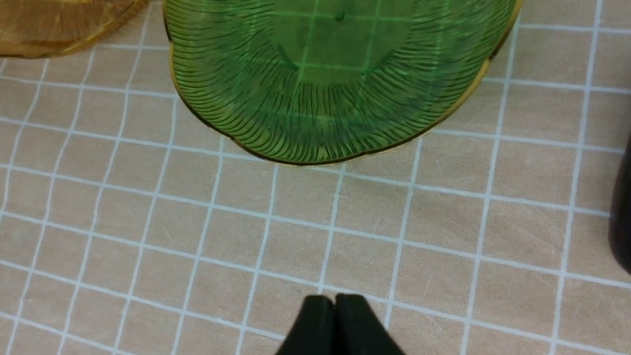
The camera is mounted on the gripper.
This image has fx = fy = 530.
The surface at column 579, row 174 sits 320 millimeters from the camera.
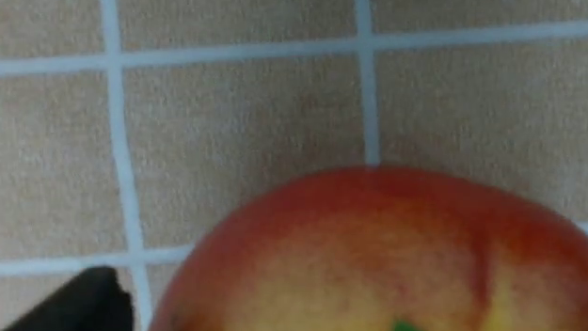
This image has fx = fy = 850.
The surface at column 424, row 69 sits 163 millimeters from the camera.
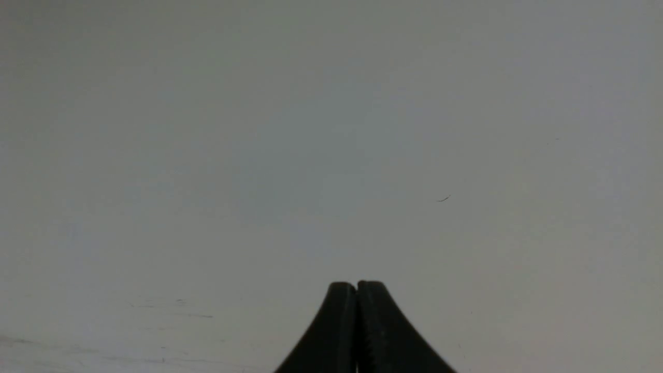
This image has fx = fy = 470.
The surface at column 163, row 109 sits 386 millimeters from the camera.
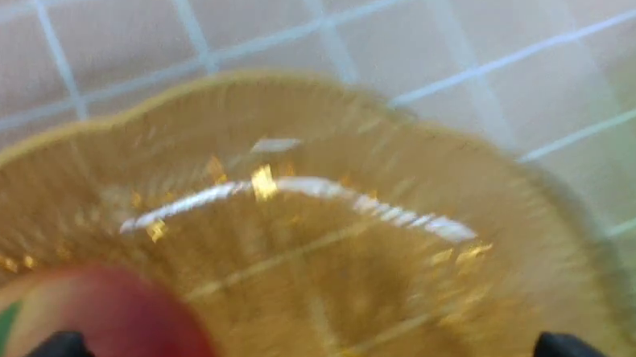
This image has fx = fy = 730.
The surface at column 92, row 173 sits 225 millimeters from the camera.
